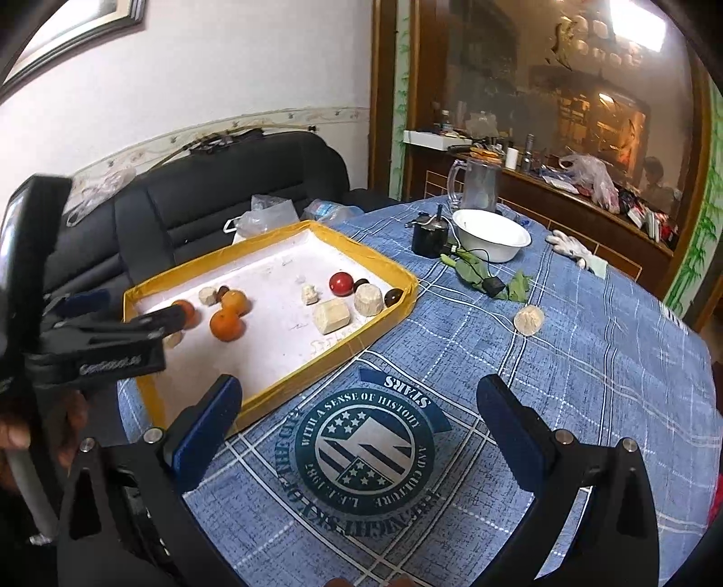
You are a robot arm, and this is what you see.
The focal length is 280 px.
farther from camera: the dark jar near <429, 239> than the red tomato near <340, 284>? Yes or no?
yes
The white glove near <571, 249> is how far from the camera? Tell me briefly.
Depth: 48.4 cm.
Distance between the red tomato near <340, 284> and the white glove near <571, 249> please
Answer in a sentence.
My estimate is 52.9 cm.
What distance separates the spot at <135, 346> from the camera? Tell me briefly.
10.5 cm.
